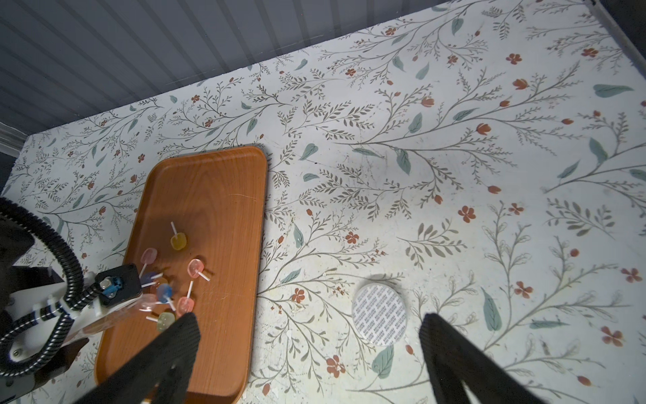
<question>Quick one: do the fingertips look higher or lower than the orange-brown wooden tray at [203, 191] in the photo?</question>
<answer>In the photo, the fingertips appear lower than the orange-brown wooden tray at [203, 191].</answer>
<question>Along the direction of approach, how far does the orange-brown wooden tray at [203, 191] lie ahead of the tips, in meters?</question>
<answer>Approx. 0.25 m.</answer>
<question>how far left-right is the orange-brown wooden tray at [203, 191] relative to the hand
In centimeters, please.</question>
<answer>My estimate is 17 cm to the left.</answer>
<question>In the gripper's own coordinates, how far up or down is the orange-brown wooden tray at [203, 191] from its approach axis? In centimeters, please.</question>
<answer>Shift 6 cm down.</answer>
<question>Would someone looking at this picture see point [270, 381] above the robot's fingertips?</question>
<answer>No.</answer>
